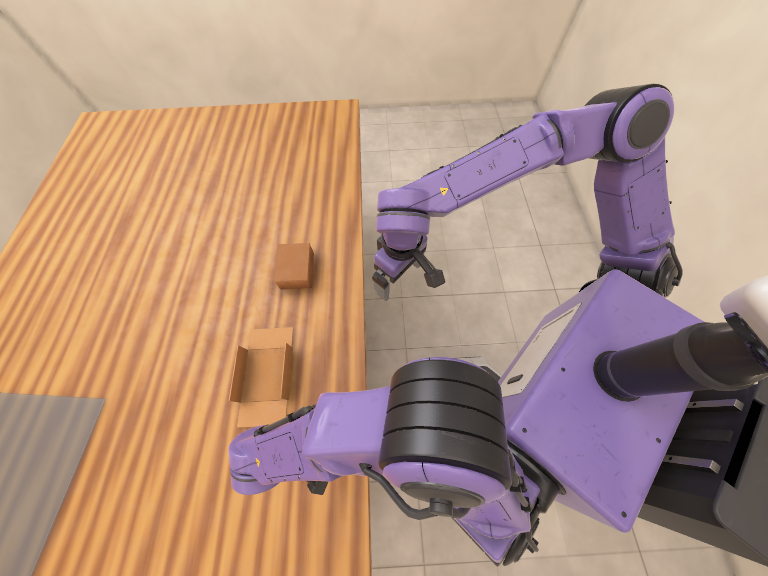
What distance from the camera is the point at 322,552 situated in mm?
648

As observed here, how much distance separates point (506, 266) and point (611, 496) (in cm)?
155.4

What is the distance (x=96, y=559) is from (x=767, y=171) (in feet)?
7.36

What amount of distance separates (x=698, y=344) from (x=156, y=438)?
41.33 inches

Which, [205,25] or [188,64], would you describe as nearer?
[205,25]

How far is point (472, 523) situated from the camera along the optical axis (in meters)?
0.33

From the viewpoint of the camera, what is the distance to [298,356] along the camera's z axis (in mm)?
829

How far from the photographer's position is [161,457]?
2.395 ft

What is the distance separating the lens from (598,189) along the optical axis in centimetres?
48.5

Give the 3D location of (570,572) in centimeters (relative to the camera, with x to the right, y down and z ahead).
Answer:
(75.9, 115.9, 119.5)

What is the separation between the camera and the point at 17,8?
175.3cm

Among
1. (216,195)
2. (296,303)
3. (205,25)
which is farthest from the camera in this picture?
(205,25)

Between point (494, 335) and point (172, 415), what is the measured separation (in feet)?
4.71

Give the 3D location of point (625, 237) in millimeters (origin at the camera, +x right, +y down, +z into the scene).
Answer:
(402, -84, 489)

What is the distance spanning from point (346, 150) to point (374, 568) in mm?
1707

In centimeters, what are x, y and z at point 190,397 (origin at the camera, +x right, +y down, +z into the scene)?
(-51.9, 29.4, 78.8)

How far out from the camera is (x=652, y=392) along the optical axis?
0.35 m

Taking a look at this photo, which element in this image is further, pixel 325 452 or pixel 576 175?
pixel 576 175

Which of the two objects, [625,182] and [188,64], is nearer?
[625,182]

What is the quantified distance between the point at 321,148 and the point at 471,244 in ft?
3.58

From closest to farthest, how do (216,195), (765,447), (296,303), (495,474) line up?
(495,474)
(765,447)
(296,303)
(216,195)

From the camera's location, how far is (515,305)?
1.68 metres

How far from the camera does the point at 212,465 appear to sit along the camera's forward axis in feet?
2.37
